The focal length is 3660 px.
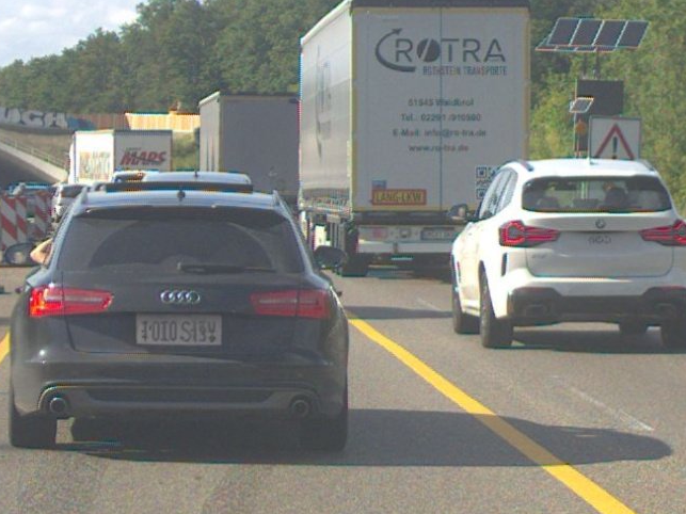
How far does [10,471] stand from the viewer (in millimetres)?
18558

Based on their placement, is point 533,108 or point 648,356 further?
point 533,108

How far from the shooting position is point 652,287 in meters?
31.1

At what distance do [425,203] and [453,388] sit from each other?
25.4 meters

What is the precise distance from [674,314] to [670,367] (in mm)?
2398

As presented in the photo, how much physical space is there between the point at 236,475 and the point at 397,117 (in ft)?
108

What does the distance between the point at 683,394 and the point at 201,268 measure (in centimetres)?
764

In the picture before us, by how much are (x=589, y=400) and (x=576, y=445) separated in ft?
13.3

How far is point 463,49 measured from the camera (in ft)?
169

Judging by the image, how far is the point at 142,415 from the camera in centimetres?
1901

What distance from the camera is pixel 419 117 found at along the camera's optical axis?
170 feet

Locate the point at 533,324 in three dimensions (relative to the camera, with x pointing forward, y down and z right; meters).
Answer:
(31.77, 0.58, 1.65)

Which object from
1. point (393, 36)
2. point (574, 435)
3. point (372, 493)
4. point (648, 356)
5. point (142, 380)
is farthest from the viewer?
point (393, 36)

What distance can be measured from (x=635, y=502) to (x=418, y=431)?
15.9 ft

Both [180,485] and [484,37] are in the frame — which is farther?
[484,37]

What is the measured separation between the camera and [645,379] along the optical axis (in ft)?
90.1

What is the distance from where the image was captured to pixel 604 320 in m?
31.6

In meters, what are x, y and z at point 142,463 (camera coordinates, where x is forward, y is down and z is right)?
(19.22, 1.08, -1.05)

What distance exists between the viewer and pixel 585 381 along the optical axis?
27.3 m

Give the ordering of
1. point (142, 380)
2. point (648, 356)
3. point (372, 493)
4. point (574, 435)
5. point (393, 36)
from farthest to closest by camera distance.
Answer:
point (393, 36)
point (648, 356)
point (574, 435)
point (142, 380)
point (372, 493)

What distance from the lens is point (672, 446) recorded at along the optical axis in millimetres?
20836

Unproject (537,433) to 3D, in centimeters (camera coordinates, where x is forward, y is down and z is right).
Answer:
(2181, 104, 115)

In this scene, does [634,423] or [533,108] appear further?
[533,108]
